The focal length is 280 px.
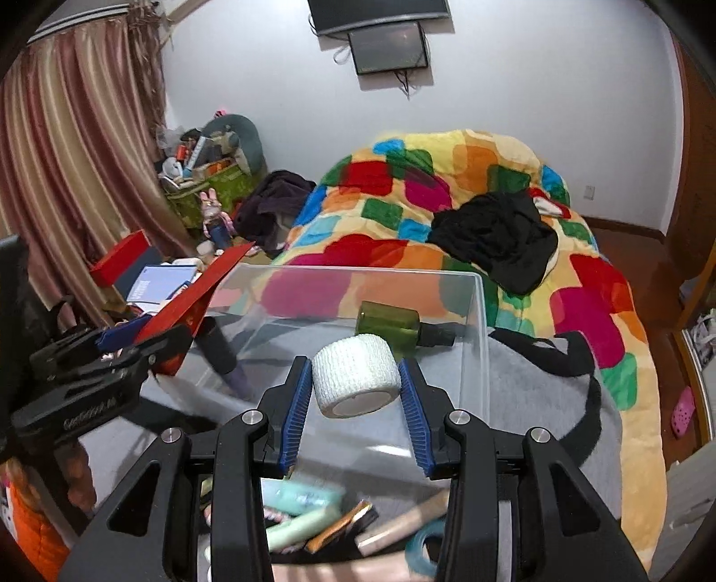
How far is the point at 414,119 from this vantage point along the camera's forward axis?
132.3 cm

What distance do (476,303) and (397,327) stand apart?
0.236 feet

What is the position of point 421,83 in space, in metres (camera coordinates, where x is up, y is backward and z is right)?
(1.179, -1.155, 0.385)

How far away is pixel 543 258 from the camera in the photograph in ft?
1.54

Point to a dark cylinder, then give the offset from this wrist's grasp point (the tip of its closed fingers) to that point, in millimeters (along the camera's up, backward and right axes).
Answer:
[220,349], offset (-4, -65, -102)

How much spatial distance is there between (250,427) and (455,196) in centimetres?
79.4

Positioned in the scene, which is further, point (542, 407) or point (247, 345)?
point (247, 345)

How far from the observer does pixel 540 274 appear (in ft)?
1.47

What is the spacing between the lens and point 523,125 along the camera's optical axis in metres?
1.13

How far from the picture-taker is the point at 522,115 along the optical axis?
1093 millimetres

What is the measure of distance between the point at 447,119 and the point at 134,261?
1.72m

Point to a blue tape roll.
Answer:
[418,545]

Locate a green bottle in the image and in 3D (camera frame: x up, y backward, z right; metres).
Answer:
[388,320], at (-0.020, -0.236, 0.031)

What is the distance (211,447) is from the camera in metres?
0.07

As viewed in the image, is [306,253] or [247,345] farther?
[306,253]

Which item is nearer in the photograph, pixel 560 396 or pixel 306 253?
pixel 560 396

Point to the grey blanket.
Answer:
[538,394]

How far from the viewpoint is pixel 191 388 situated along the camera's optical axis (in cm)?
16.5

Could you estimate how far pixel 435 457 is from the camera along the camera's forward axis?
0.06 m

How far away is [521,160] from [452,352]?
2.399 feet

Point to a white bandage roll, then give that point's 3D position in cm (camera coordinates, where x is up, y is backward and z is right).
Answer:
[355, 380], at (-3.1, -10.0, 0.1)

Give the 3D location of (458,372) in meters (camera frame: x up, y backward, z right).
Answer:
(-0.067, -0.227, 0.095)

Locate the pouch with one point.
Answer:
(193,300)
